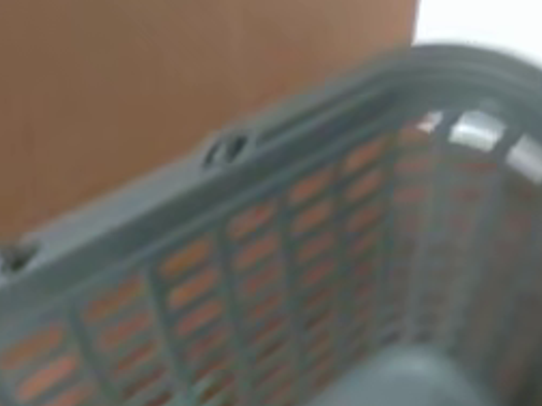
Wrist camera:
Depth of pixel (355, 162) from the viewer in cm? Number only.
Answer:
36.9
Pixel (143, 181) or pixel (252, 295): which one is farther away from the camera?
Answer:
pixel (252, 295)
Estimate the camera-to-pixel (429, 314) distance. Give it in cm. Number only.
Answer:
48.4
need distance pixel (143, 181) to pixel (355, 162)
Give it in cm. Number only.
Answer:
11.5
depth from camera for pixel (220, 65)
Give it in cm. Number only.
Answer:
52.2
